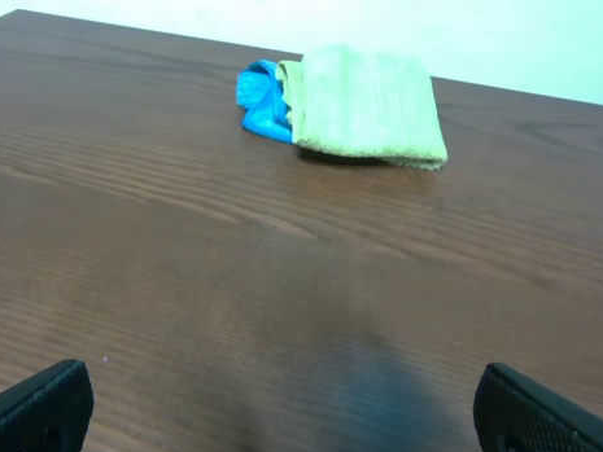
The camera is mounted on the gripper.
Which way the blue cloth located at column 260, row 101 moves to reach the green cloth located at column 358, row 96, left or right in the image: right.
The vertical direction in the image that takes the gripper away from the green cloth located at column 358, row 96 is down.
